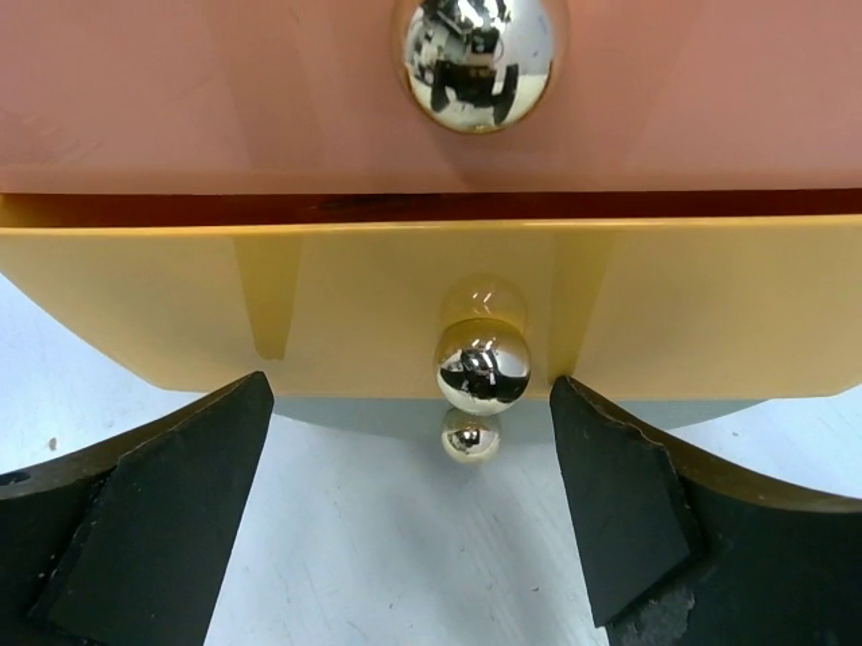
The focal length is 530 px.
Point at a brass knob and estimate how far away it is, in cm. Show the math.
Location: (477, 57)
Endpoints: (402, 66), (551, 66)
Span in the image = 551 − 402 = 149 px
Real span ≈ 2.1 cm
Distance = focal length × real span / span in the image = 530 × 2.1 / 149 = 7.5 cm
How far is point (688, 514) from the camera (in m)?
0.07
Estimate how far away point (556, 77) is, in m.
0.07
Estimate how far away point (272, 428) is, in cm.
26.2
